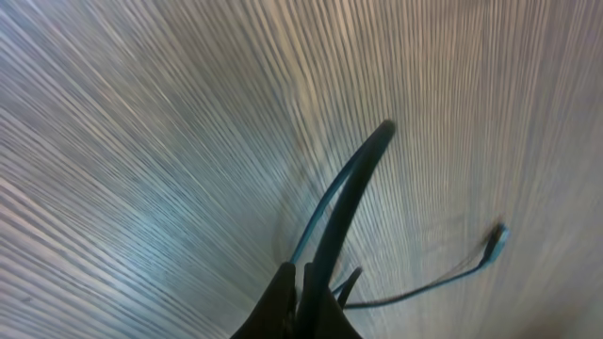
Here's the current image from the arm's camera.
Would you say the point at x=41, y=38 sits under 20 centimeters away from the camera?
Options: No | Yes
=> Yes
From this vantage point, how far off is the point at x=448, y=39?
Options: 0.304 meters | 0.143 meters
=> 0.143 meters
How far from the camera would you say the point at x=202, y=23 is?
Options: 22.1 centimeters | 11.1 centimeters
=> 11.1 centimeters
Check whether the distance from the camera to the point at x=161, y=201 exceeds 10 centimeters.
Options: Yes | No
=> Yes
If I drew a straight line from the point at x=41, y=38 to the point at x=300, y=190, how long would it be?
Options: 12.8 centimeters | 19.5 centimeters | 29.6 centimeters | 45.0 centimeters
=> 12.8 centimeters
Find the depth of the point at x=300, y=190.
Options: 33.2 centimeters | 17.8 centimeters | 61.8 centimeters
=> 17.8 centimeters
